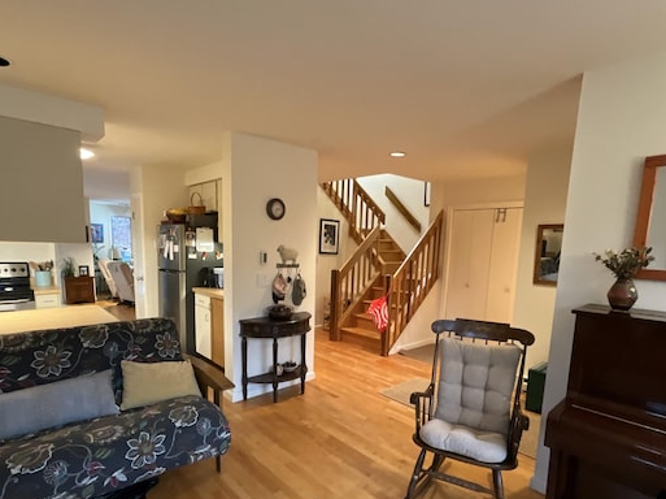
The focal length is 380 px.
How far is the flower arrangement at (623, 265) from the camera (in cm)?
179.2
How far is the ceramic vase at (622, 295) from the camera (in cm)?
178.6
